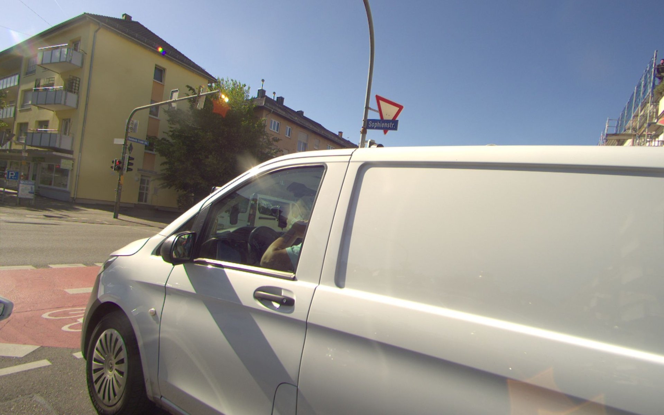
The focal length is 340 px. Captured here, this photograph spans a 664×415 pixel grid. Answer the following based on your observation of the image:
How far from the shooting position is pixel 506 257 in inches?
55.1

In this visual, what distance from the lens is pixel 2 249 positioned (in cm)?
662

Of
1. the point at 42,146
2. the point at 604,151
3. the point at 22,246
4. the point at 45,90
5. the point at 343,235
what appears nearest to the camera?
the point at 604,151

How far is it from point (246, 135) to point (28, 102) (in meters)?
20.4

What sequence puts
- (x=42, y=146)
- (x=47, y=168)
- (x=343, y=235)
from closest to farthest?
(x=343, y=235)
(x=42, y=146)
(x=47, y=168)

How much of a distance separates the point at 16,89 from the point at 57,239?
112 ft

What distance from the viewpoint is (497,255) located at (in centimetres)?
142

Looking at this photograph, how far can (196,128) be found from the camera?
1016 inches

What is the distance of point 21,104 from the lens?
2969 centimetres

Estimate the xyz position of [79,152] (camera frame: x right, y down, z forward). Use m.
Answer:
(-17.38, -4.23, 23.35)

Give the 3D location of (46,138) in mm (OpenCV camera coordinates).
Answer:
(-19297, -5088, 22957)

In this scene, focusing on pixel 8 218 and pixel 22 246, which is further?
pixel 8 218

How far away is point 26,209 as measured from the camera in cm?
1644

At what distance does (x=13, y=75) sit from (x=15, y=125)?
943cm

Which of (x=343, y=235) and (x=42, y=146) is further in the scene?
(x=42, y=146)

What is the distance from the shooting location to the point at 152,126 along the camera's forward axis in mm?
27382

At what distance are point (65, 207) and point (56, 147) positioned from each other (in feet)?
18.3

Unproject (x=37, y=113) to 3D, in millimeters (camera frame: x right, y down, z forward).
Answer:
(-23415, -7852, 27011)

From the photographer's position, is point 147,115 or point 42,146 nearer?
point 42,146

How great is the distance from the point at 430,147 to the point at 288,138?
136ft

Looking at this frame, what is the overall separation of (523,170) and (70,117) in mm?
30330

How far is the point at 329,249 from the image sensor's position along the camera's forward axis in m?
3.32

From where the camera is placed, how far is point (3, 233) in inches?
326
